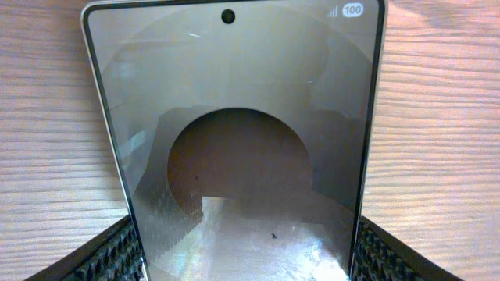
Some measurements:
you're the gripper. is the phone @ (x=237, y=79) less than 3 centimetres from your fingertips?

No.

